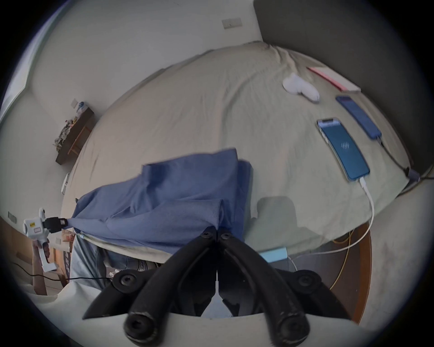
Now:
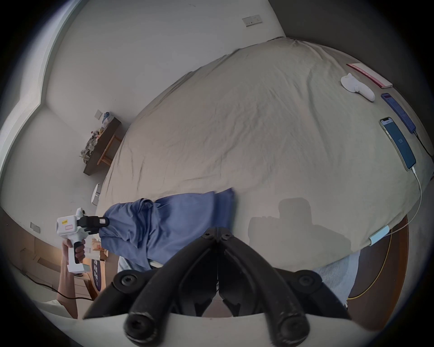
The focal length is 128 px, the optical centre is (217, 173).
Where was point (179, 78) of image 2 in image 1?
[150, 74]
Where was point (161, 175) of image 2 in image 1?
[105, 169]
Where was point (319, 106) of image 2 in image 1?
[237, 107]
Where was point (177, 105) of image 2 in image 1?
[135, 103]
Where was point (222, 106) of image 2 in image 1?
[160, 109]
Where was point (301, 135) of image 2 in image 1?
[200, 138]
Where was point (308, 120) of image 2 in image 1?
[215, 123]
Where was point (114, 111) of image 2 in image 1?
[88, 101]
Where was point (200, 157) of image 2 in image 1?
[128, 155]
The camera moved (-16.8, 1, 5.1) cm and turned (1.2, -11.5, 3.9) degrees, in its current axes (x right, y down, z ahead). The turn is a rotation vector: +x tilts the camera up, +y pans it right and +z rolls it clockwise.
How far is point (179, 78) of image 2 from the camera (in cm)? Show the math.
In image 1: (150, 74)
Lens distortion: too large to triangulate
Depth ≈ 111.3 cm
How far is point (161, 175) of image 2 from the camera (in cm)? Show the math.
In image 1: (105, 169)
Lens distortion: too large to triangulate
Depth ≈ 40.2 cm
